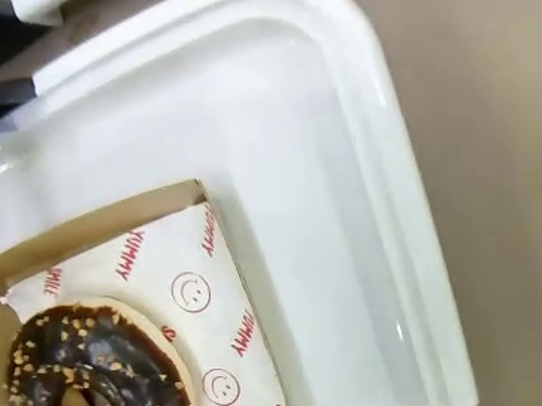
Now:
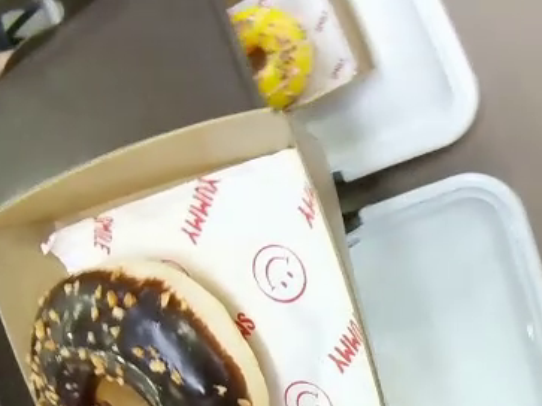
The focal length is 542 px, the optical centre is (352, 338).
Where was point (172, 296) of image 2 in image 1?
moved
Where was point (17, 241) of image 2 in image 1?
moved
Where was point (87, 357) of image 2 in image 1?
moved
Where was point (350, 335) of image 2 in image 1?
moved
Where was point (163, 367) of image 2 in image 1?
moved
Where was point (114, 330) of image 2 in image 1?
moved
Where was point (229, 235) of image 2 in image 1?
moved
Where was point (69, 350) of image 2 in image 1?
moved
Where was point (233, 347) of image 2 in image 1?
moved
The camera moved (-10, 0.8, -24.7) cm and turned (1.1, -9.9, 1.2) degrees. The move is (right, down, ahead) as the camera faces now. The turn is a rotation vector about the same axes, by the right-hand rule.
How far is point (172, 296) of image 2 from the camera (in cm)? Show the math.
Same point in image 1: it moved, so can't triangulate
Estimated depth ~ 14.1 cm
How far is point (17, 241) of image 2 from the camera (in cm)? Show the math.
Same point in image 1: it moved, so can't triangulate
Estimated depth ~ 16.6 cm
